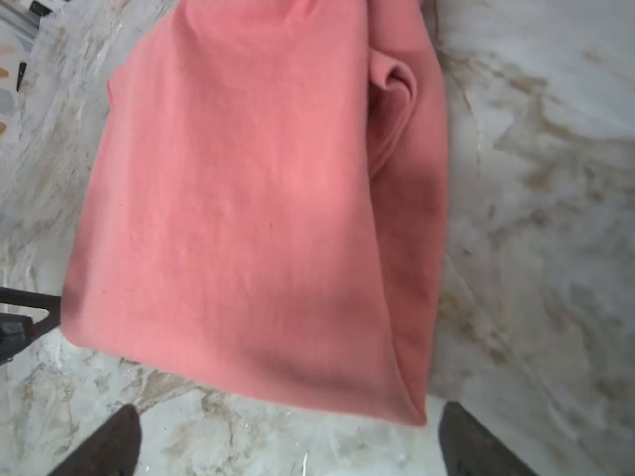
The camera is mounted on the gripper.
State the up/down offset of the loose pucker at (395, 85) from the gripper's pointing line in the gripper frame. Measure in cm. A rough figure will do.
up 8 centimetres
Estimate depth: the loose pucker at (395, 85). Measure in cm. A rough figure will do.
13 centimetres
In this wrist-cam shot, is the loose pucker at (395, 85) on the left or the right side of the fingers?
right
